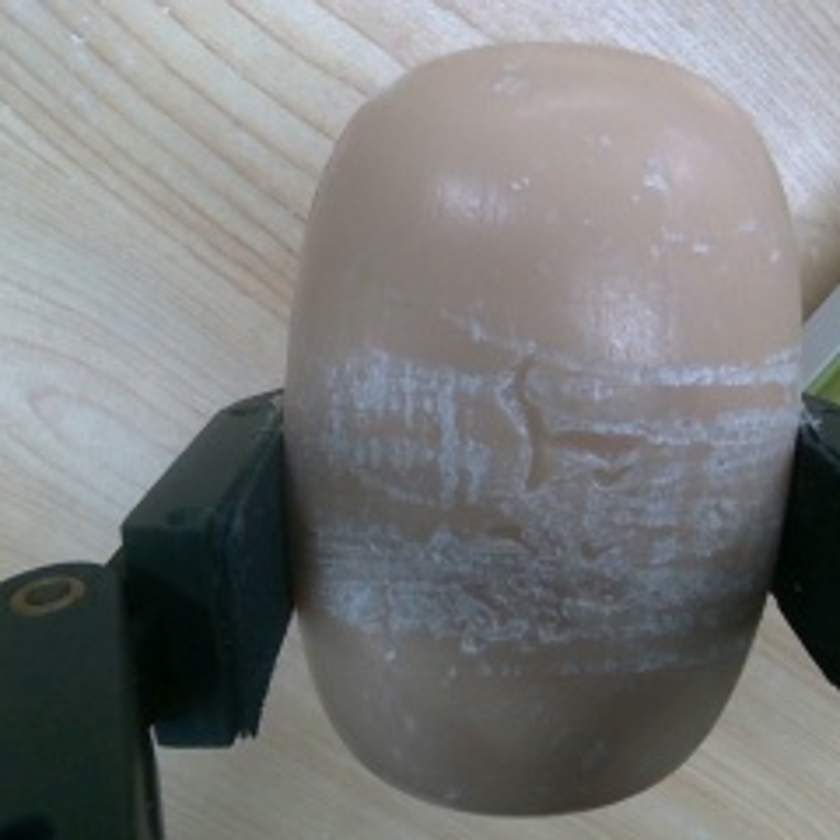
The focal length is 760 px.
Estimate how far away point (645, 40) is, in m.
0.146
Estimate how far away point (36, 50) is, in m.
0.144
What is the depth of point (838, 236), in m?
0.159
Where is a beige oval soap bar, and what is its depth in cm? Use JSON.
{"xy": [544, 320], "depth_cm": 6.3}
